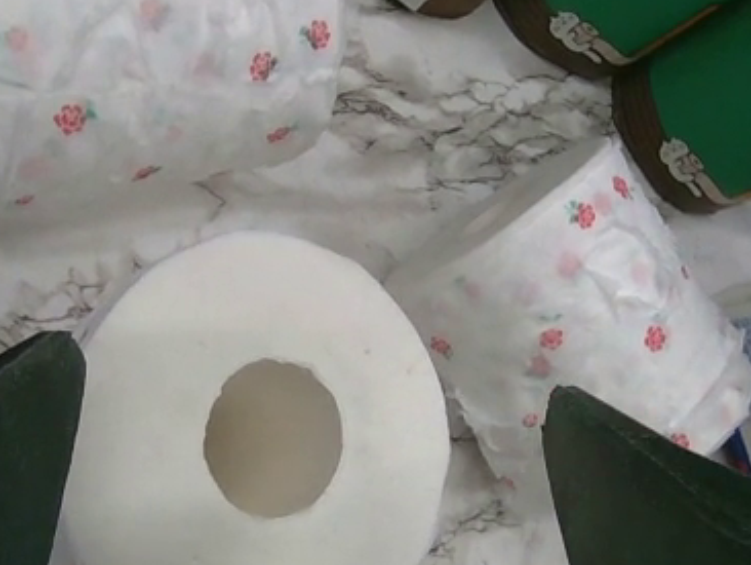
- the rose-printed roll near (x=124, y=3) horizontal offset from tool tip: left 5.3cm
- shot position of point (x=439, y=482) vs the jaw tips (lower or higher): lower
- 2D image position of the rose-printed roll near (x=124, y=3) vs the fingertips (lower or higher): higher
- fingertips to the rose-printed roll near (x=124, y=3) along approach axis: 12.4cm
